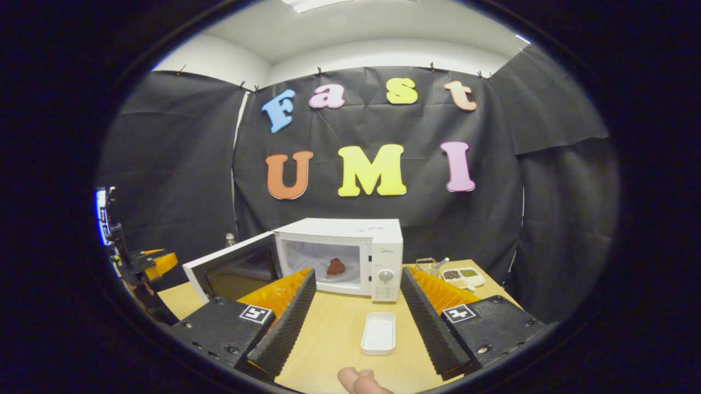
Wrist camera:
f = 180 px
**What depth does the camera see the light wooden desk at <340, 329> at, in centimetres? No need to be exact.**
The light wooden desk at <340, 329> is at a depth of 34 centimetres.

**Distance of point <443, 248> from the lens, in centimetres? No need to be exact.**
Seen from the camera, point <443, 248> lies at a depth of 82 centimetres.

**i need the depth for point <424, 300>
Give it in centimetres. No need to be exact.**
The distance from the camera to point <424, 300> is 8 centimetres.

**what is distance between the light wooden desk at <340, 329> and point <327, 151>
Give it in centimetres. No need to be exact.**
The 3D distance between the light wooden desk at <340, 329> and point <327, 151> comes to 94 centimetres.

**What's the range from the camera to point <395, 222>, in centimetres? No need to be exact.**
The camera sees point <395, 222> at a depth of 65 centimetres.

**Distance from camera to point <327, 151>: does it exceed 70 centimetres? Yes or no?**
Yes

